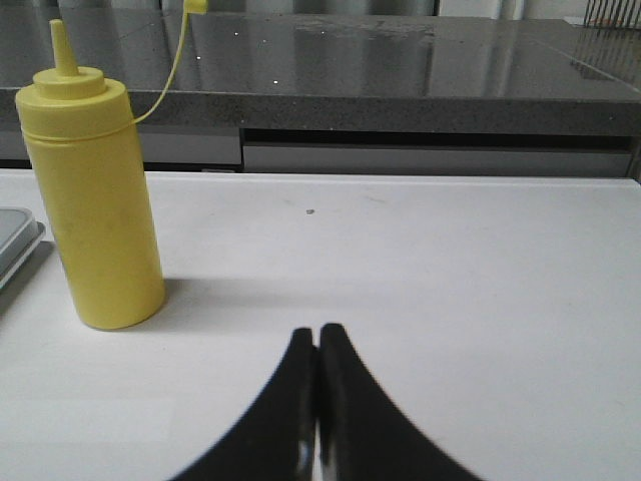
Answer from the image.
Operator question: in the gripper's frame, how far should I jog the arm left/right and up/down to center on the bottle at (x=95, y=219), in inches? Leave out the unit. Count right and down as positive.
[-5.5, 1.2]
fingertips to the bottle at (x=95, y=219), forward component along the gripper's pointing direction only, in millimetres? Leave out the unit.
185
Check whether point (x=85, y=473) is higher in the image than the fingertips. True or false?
false
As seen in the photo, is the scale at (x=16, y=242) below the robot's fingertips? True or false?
false
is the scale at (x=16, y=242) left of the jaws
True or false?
true
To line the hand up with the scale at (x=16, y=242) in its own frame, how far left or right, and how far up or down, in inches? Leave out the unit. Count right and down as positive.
[-9.4, 2.9]
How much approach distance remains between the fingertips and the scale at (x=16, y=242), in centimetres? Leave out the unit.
25.9
